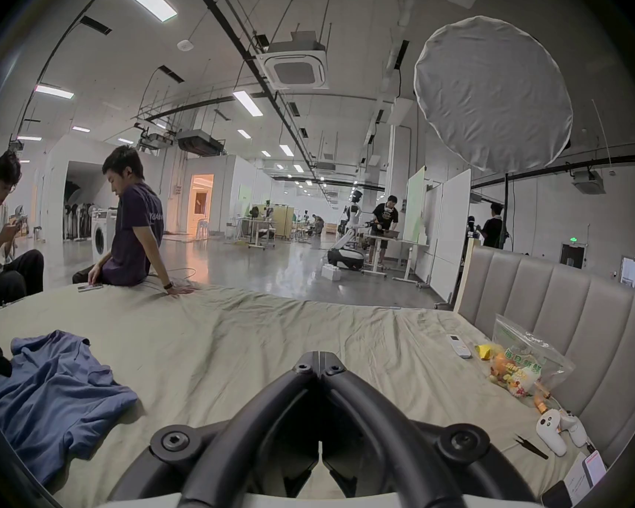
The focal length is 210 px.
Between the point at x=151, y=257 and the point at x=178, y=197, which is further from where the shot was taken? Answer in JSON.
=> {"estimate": "point at x=178, y=197"}
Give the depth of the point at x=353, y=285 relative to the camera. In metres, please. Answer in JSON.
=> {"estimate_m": 3.04}
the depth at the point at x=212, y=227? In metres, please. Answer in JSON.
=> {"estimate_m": 6.61}
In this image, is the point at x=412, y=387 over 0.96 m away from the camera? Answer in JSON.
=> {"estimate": false}
